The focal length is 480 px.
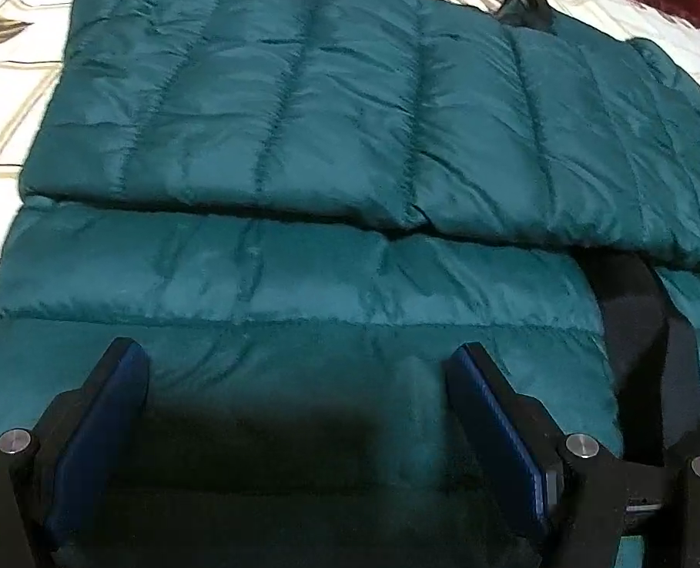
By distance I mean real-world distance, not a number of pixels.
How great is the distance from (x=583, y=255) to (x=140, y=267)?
16.4 cm

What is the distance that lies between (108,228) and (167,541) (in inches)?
3.87

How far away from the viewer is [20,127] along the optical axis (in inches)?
7.83

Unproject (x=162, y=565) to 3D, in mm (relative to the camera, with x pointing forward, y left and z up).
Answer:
(97, 44, -72)

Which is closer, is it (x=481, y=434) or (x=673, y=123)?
(x=481, y=434)

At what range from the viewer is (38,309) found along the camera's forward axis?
124mm

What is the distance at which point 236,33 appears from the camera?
0.179 metres

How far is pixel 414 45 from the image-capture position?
0.621 feet

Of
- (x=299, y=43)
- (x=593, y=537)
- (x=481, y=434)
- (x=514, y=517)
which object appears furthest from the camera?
(x=299, y=43)

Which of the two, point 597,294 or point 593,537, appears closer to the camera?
point 593,537

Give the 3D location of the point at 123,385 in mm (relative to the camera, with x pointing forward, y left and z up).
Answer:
(100, 52, -25)

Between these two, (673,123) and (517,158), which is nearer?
(517,158)

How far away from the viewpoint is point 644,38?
0.324 m

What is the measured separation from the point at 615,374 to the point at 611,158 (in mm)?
89

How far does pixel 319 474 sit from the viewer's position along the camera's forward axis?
0.391 ft

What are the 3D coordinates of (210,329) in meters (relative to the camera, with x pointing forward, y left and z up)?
(0.131, 0.039, -0.013)

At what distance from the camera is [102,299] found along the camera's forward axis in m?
0.127

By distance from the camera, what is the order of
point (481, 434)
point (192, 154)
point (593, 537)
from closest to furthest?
point (593, 537)
point (481, 434)
point (192, 154)

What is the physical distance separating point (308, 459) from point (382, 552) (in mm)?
33

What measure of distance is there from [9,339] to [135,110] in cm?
9.6

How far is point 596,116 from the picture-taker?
188 mm

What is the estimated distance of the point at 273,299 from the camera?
138 millimetres

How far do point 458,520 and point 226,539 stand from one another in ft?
0.202
